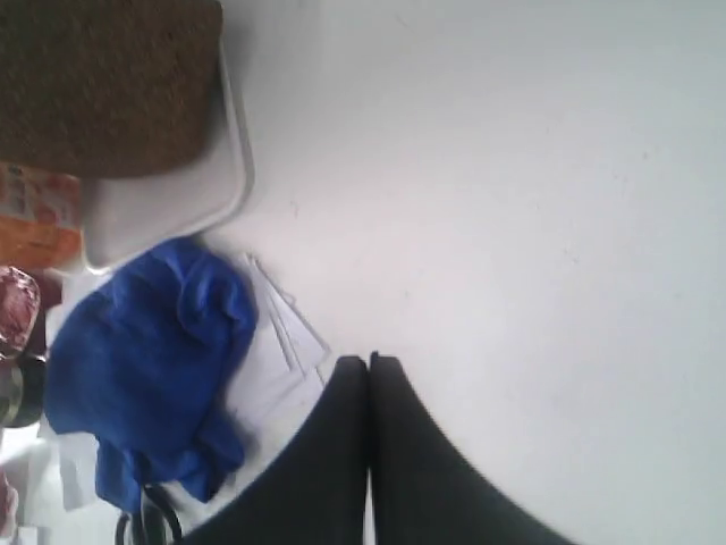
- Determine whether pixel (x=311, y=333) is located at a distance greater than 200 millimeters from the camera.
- yes
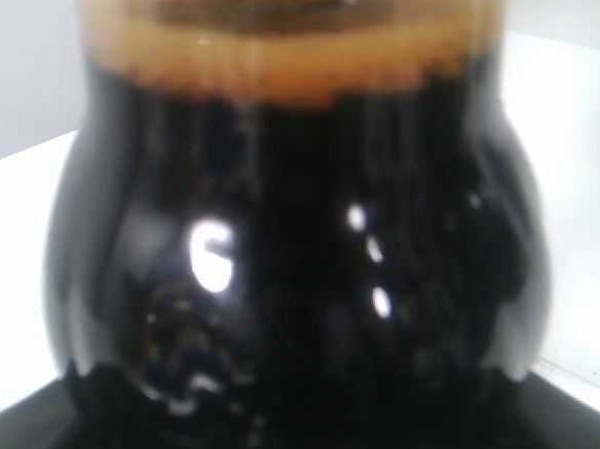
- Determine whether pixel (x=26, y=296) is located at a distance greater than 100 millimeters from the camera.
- yes
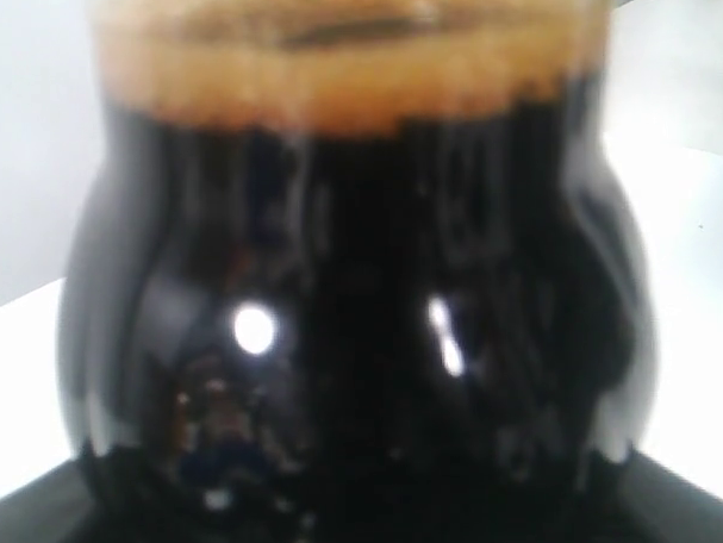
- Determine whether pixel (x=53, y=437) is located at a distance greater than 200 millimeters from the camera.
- yes
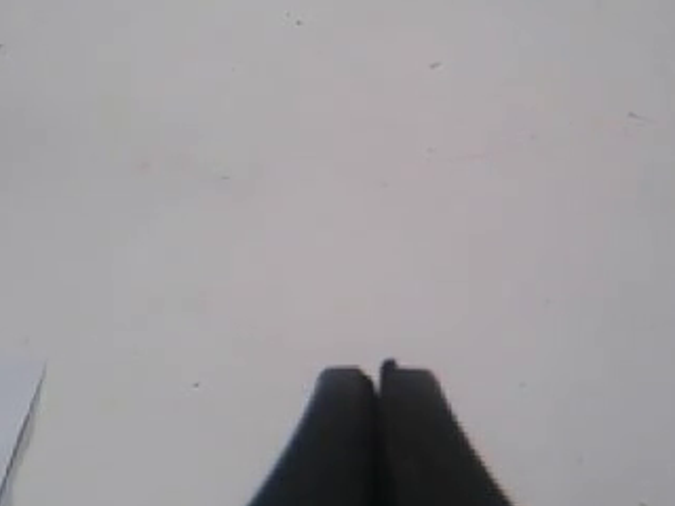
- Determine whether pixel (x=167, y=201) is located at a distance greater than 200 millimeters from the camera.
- yes
